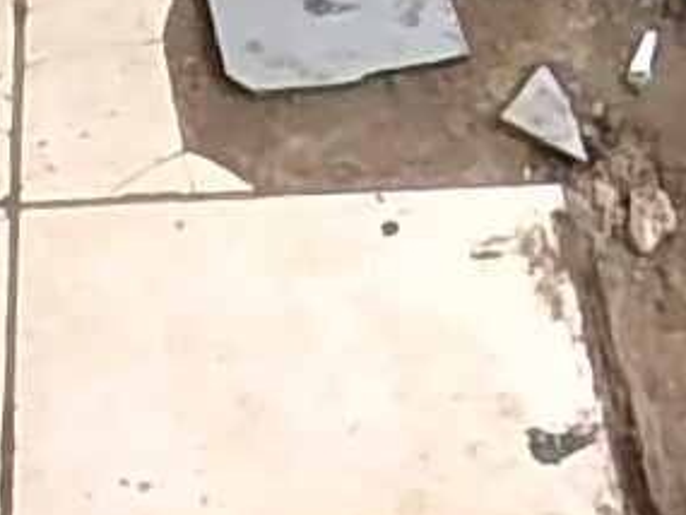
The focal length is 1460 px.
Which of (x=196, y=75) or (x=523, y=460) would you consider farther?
(x=196, y=75)

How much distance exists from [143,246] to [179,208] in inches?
1.53

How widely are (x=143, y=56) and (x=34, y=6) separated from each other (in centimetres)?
9.4

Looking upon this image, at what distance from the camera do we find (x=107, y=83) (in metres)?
1.062

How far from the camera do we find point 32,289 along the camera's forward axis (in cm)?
98.3

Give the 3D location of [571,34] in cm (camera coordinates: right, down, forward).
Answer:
(17.3, -16.9, 111.1)

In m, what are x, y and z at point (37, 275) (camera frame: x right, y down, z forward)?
(-0.209, 0.012, 0.987)

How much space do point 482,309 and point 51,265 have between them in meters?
0.296

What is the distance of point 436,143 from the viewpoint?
1062 mm

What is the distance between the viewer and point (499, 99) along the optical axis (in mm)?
1081

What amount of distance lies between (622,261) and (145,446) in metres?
0.356

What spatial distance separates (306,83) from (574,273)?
24.0cm

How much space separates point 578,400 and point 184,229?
0.290 meters

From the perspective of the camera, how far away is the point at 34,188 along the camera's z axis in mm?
1018

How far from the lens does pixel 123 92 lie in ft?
3.481

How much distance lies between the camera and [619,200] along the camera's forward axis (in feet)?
3.452

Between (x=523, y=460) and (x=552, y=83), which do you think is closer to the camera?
(x=523, y=460)

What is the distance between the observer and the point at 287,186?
3.376 feet

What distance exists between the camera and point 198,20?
3.585 ft

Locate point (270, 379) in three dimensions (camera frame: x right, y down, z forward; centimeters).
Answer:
(-4.8, 8.0, 96.4)
